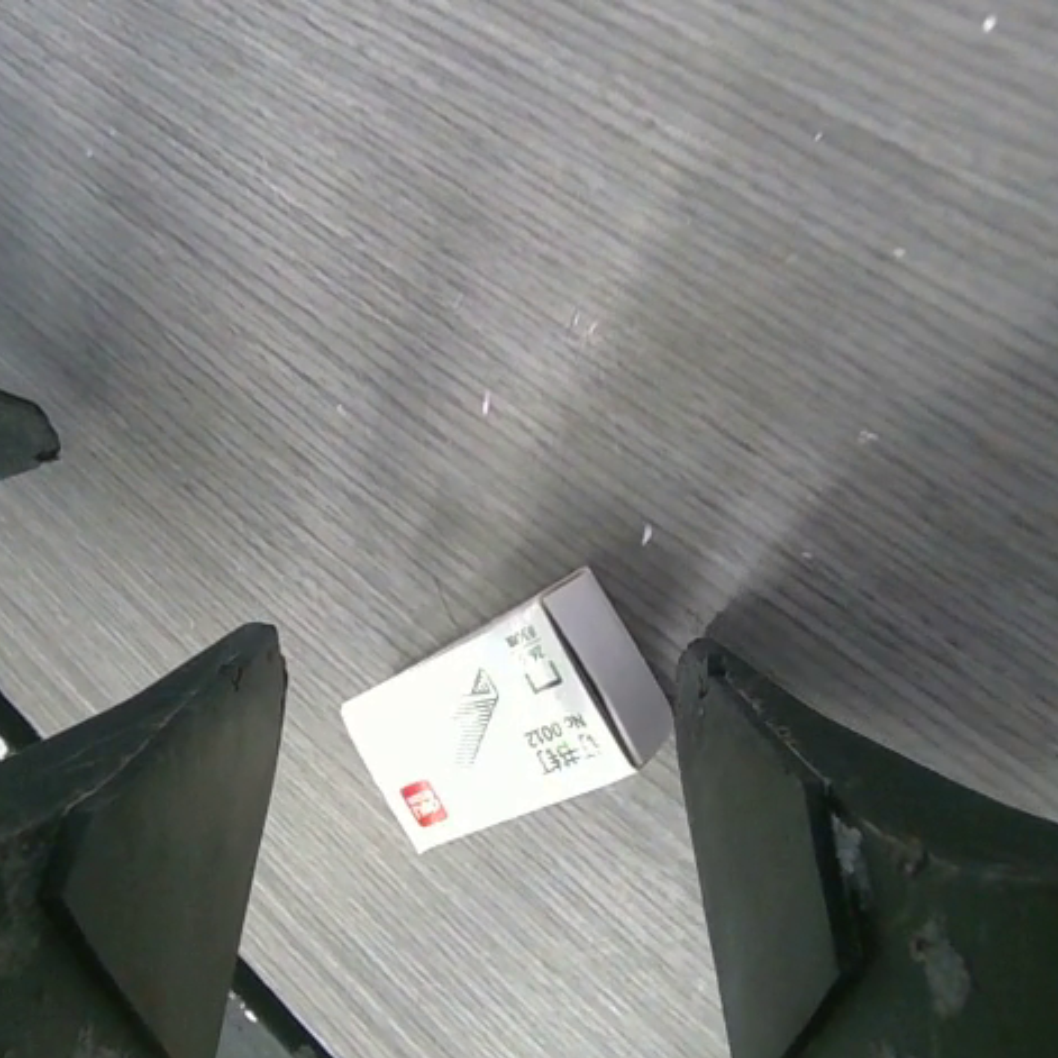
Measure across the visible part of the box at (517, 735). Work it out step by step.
Real size: about 3.0 cm
Edges: (463, 641), (556, 803)
Apparent size = sqrt((556 - 463)^2 + (803 - 641)^2) = 187 px
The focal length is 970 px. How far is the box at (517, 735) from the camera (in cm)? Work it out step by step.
Depth = focal length * real size / apparent size = 970 * 3.0 / 187 = 15.6 cm
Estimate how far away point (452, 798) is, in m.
0.169
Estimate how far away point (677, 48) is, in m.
0.129
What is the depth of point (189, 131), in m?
0.183
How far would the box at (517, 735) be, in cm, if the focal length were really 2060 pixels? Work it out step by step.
Depth = focal length * real size / apparent size = 2060 * 3.0 / 187 = 33.0 cm
